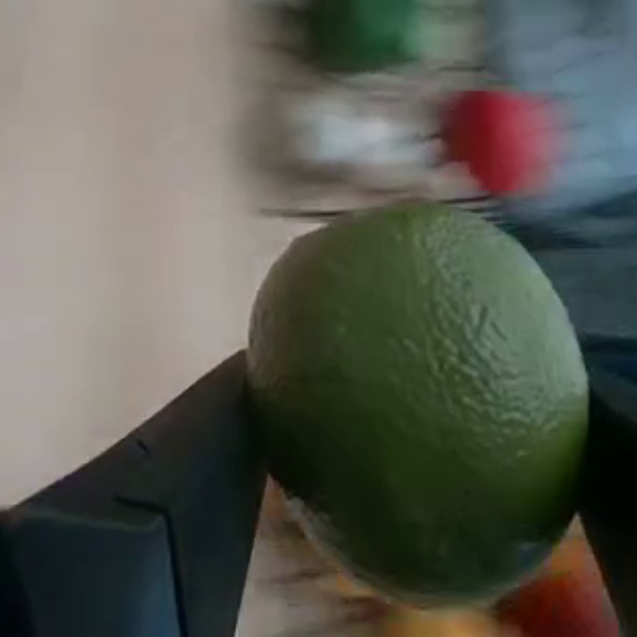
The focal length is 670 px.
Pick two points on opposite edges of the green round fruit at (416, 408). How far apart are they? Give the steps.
Actual size ≈ 4.3 cm
Opposite edges: (266, 447), (584, 366)
Size in pixels = √((584 − 266)² + (447 − 366)²) = 328 px
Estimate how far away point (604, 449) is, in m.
0.087
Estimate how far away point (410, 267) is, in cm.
8.2
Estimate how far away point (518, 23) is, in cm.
292.5
